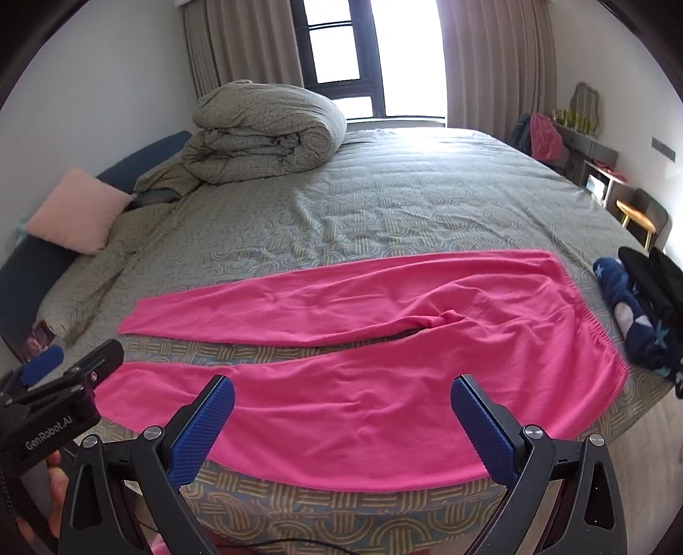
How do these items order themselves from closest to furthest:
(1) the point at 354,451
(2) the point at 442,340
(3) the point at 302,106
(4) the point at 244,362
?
(1) the point at 354,451
(2) the point at 442,340
(4) the point at 244,362
(3) the point at 302,106

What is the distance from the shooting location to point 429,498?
188mm

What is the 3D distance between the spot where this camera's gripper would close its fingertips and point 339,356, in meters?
0.180

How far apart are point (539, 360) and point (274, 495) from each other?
339 mm

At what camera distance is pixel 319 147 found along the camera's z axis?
0.824m

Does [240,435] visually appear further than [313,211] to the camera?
No

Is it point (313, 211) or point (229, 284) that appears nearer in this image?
point (229, 284)

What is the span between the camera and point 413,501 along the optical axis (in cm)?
18.9

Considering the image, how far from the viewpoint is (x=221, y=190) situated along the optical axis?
882mm

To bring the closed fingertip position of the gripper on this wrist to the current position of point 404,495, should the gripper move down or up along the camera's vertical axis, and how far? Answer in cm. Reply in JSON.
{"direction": "down", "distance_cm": 14.9}

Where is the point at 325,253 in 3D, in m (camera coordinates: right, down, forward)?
(-0.033, -0.086, 0.494)

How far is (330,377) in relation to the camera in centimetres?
28.9

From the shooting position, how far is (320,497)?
7.92 inches

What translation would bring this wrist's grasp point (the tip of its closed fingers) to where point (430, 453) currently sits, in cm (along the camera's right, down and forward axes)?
(8.4, 11.4, 8.7)

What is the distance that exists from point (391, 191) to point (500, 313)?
18.30 inches

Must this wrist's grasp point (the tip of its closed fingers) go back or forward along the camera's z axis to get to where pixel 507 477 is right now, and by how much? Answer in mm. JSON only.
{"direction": "back", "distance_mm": 73}

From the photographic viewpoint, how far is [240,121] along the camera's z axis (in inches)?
30.10

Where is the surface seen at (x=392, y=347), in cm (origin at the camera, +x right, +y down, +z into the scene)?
(5.7, 5.6, 30.0)

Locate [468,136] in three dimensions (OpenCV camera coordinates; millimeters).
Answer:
(735, -948, 1196)

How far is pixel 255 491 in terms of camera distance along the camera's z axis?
0.683 ft

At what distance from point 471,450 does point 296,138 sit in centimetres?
99.6

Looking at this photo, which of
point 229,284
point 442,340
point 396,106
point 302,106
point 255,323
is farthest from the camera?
point 396,106

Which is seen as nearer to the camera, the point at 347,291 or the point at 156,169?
the point at 347,291

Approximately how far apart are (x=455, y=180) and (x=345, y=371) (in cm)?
67.4

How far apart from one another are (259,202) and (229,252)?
26.1cm

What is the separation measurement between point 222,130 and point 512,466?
46.41 inches

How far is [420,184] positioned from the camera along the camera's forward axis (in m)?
0.672
